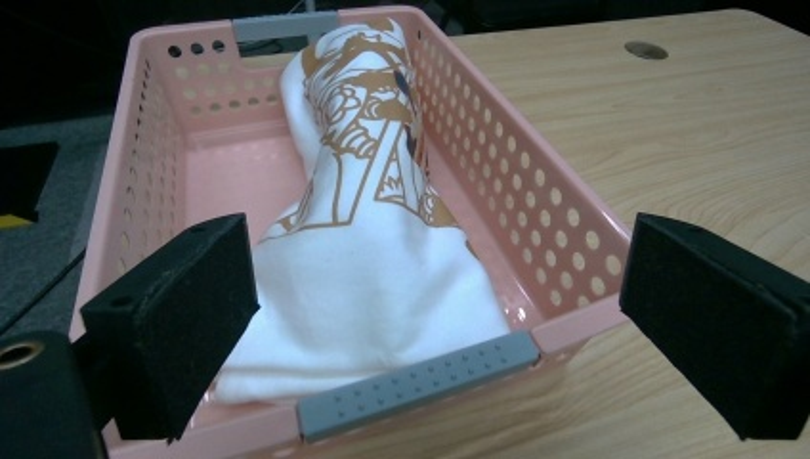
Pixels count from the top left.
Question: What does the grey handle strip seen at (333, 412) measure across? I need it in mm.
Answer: 11 mm

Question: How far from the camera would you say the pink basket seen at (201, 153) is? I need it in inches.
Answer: 12.8 in

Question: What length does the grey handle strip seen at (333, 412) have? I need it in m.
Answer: 0.078 m

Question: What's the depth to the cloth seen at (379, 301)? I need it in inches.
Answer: 7.2 in

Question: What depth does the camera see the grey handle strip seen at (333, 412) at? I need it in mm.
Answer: 122 mm

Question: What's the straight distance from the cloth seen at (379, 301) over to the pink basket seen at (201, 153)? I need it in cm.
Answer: 22.5 cm

